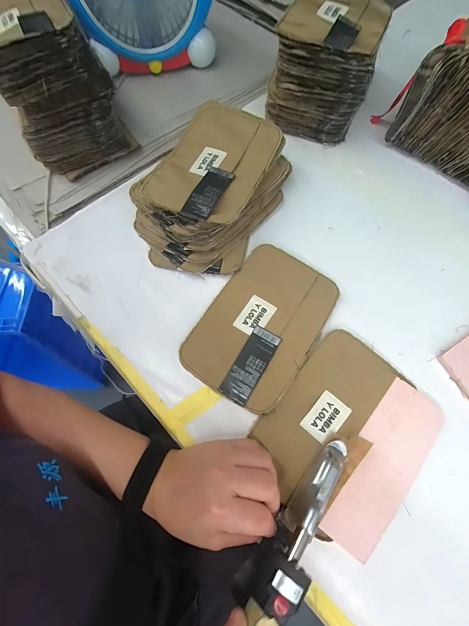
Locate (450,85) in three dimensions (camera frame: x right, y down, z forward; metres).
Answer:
(0.276, -0.291, 0.376)

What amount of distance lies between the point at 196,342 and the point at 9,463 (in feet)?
0.644

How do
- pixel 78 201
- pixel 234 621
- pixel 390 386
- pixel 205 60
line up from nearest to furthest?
pixel 234 621
pixel 390 386
pixel 78 201
pixel 205 60

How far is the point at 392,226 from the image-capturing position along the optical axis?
1.419 feet

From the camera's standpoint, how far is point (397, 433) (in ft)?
1.047

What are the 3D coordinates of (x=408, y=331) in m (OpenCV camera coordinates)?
(0.219, 0.023, 0.370)

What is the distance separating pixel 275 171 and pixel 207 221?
0.140 meters

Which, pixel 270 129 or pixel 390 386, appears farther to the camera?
pixel 270 129

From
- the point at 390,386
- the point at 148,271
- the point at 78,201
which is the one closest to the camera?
the point at 390,386

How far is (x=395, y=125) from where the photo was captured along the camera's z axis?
438mm

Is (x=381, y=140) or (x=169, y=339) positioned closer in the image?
(x=169, y=339)

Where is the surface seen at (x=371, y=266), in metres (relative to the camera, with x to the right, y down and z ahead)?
(0.190, -0.064, 0.409)

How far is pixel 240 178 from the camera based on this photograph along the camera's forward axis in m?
0.388

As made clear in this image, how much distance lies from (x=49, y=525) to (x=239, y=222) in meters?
0.359

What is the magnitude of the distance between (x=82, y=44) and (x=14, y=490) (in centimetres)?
47.5

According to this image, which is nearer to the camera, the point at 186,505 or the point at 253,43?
the point at 186,505

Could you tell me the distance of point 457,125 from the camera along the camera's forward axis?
0.398 metres

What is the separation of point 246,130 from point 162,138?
16.3 centimetres

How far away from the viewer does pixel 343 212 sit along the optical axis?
43.3 centimetres

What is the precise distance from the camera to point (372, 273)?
0.406 metres

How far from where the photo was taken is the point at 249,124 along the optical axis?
1.364ft

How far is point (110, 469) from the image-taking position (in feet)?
0.923

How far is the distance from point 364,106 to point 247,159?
277 millimetres
